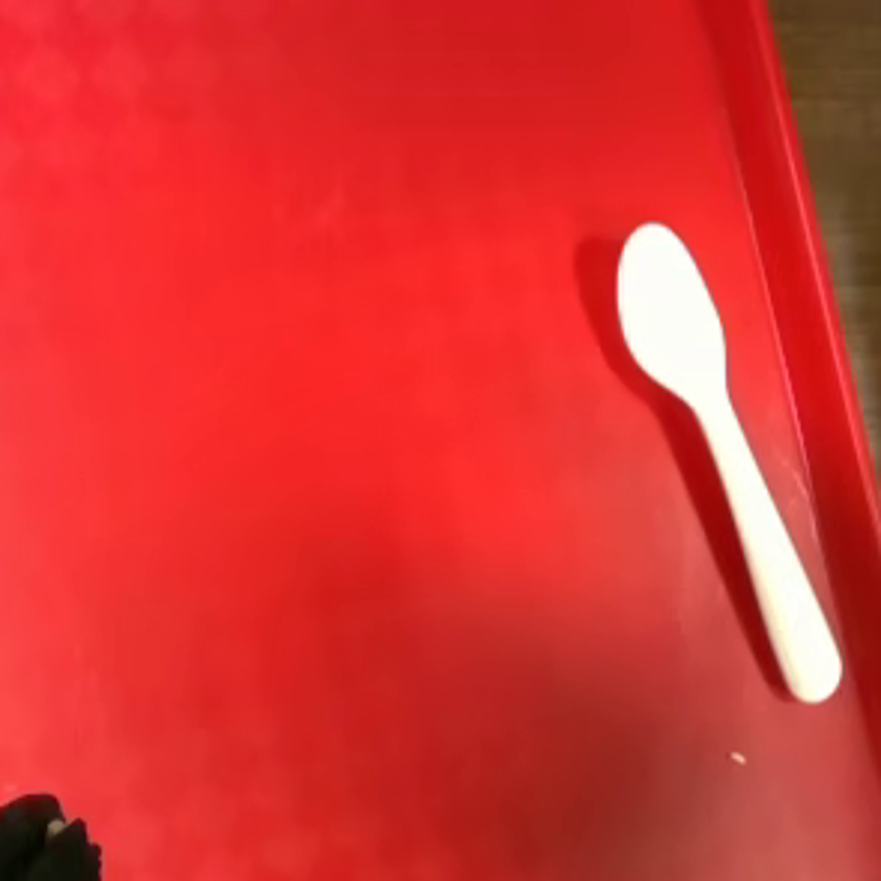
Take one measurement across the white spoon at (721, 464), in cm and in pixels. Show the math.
Physical size: about 15.6 cm
Edges: (637, 231), (806, 701)
Apparent size = sqrt((806 - 637)^2 + (701 - 231)^2) = 499 px
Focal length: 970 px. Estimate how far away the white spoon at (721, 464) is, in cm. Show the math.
Depth = focal length * physical size / apparent size = 970 * 15.6 / 499 = 30.3 cm
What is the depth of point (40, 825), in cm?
8.7
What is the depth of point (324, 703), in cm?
25.8
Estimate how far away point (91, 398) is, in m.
0.24
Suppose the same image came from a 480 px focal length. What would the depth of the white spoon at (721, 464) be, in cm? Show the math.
Depth = focal length * physical size / apparent size = 480 * 15.6 / 499 = 15.0 cm
